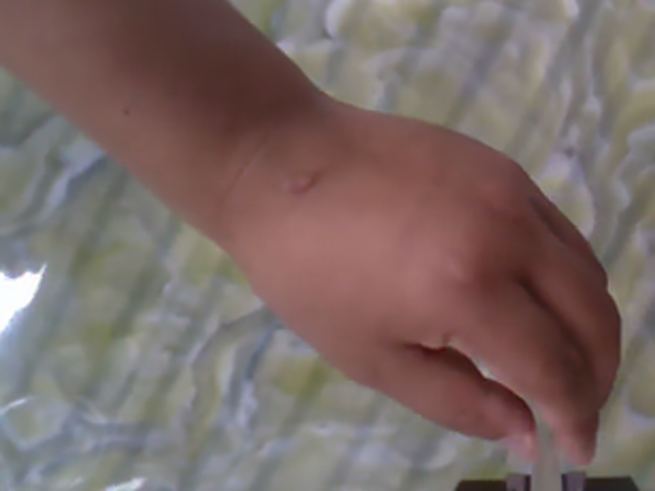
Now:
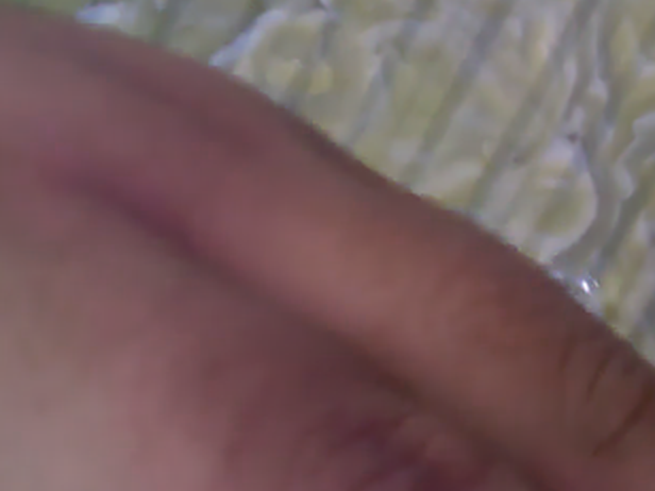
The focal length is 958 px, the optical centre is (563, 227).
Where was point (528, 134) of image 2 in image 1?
[527, 151]
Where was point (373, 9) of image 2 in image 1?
[376, 38]
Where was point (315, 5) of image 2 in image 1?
[323, 35]
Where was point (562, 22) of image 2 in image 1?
[557, 44]
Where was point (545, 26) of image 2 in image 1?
[541, 48]
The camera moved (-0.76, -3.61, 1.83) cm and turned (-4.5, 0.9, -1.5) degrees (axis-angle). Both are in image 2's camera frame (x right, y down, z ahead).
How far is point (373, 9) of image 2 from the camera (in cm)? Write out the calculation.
Match in image 1: (376, 38)
Lens distortion: small
With the camera's turn undone = (376, 38) rotated by (4.5, -0.9, 1.5) degrees = (363, -47)
Shift in y = -47 − 9 = -56 px
Pixels from centre = -47 − 227 = -274 px
Depth = (focal length × move down − pixels from centre × move ahead) / shift = (958 × (-3.61) − (-274) × 1.83) / (-56) = (-3458.38 − (-501.42)) / (-56) = -2956.96 / (-56) = 52.8 cm
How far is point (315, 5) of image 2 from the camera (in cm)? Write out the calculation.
Match in image 1: (323, 35)
Lens distortion: small
With the camera's turn undone = (323, 35) rotated by (4.5, -0.9, 1.5) degrees = (308, -52)
Shift in y = -52 − 5 = -57 px
Pixels from centre = -52 − 227 = -279 px
Depth = (focal length × move down − pixels from centre × move ahead) / shift = (958 × (-3.61) − (-279) × 1.83) / (-57) = (-3458.38 − (-510.57)) / (-57) = -2947.81 / (-57) = 51.7 cm
